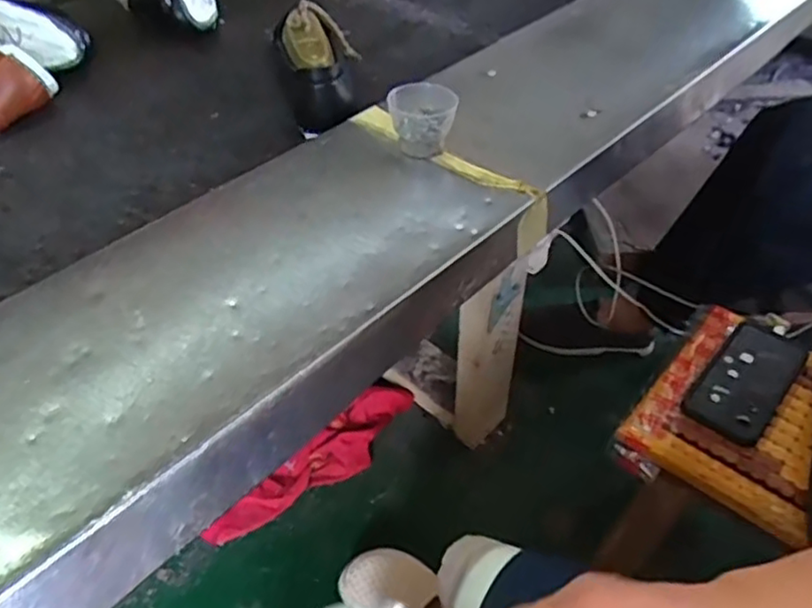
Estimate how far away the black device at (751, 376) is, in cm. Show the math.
Endpoints: (773, 332), (714, 430)
True size: about 12.7 cm
Size in pixels = sqrt((773 - 714)^2 + (430 - 332)^2) = 114 px
Focal length: about 650 px
Distance = focal length * true size / size in pixels = 650 * 12.7 / 114 = 72.4 cm
